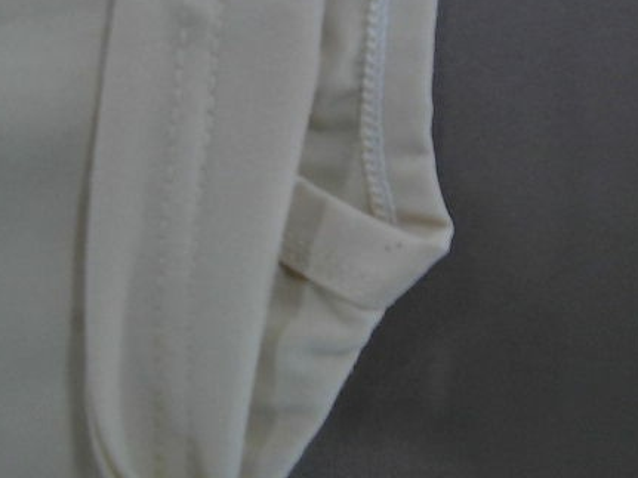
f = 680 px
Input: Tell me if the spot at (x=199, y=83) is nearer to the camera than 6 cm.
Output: no
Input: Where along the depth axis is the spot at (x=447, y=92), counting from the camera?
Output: ~15.3 cm
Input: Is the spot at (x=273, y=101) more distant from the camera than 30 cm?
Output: no
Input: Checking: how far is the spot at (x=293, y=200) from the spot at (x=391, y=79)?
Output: ~3.4 cm
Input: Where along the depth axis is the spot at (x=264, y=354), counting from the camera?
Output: ~14.6 cm
